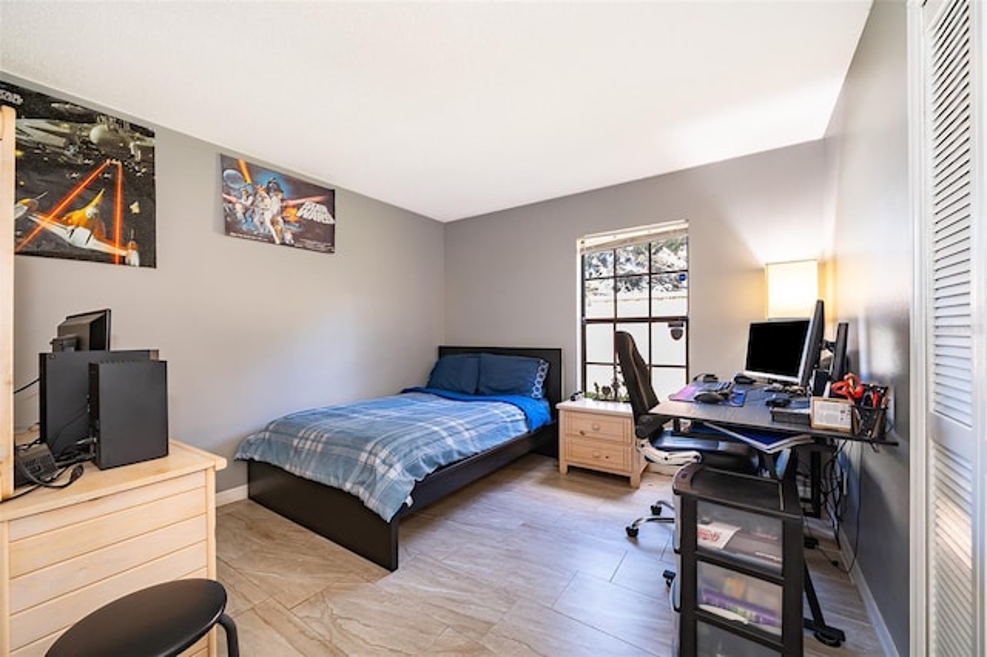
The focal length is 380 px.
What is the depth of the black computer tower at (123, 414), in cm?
127.3
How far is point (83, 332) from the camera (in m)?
1.571
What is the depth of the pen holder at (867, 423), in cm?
132.5
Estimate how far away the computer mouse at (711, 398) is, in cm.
191.3
